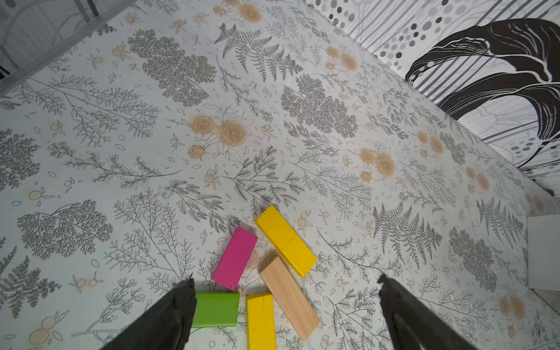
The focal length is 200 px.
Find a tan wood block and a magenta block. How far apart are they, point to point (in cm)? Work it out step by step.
Tan wood block: at (289, 298), depth ≈ 23.9 cm
Magenta block: at (235, 257), depth ≈ 23.2 cm
Difference in the image plane ≈ 8.0 cm
Depth difference = 23.9 - 23.2 = 0.7 cm
Straight-line distance = √(difference in the image plane² + depth difference²) = √(8.0² + 0.7²) = 8.0 cm
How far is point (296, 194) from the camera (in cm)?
29.5
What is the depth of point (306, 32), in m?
0.41
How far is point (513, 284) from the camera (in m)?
0.40
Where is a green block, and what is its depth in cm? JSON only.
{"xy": [215, 309], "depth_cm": 21.1}
